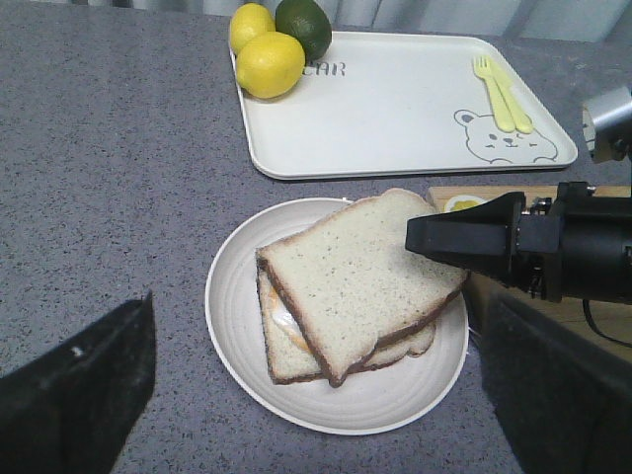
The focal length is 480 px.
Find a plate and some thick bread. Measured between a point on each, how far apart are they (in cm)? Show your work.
Plate: pixel (380, 400), depth ≈ 33.8 cm
Thick bread: pixel (356, 291), depth ≈ 35.1 cm
Gap across the image ≈ 7.5 cm
Depth gap = 35.1 − 33.8 = 1.3 cm
Straight-line distance = √(gap across the image² + depth gap²) = √(7.5² + 1.3²) = 7.6 cm
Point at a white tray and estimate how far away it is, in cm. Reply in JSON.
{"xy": [389, 104], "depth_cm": 57.9}
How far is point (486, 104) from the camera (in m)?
0.61
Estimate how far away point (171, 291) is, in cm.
37.3
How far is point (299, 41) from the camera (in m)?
0.56
